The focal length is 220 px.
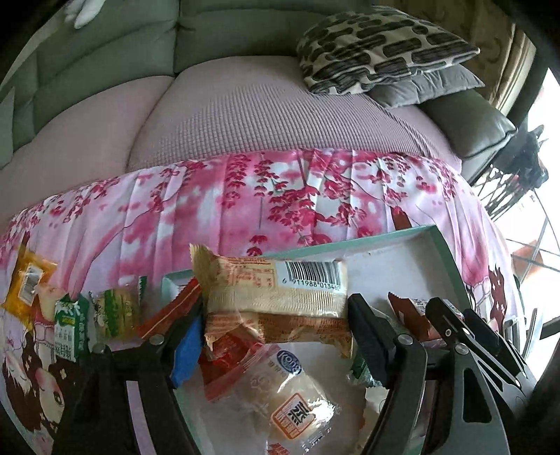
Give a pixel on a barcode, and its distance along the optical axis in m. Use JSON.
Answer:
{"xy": [314, 274], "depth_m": 0.104}

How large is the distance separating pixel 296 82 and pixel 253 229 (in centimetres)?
36.2

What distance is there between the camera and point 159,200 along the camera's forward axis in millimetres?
221

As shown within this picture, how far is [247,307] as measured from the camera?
9.1cm

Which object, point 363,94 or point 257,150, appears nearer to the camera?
point 257,150

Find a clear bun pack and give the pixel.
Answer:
[287, 396]

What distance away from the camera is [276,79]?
36.9 centimetres

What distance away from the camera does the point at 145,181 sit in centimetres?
23.5

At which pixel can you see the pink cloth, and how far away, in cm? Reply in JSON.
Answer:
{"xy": [280, 196], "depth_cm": 23.6}

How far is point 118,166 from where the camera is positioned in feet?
0.966

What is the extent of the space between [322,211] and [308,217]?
0.020 metres

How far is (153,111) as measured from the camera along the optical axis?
355 millimetres

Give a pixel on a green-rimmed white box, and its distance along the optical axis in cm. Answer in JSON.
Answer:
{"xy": [452, 259], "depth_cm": 18.8}

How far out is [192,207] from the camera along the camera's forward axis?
0.712ft

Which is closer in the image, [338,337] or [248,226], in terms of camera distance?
[338,337]

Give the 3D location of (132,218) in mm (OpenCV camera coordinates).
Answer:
(-168, -25, 205)

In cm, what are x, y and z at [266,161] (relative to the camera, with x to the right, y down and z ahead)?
(-1.6, -10.2, 26.2)

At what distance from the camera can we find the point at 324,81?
1.102 feet

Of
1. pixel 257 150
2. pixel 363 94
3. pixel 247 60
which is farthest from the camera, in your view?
pixel 247 60

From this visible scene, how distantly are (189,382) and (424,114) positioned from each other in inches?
27.78

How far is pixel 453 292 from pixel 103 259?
15.66 inches
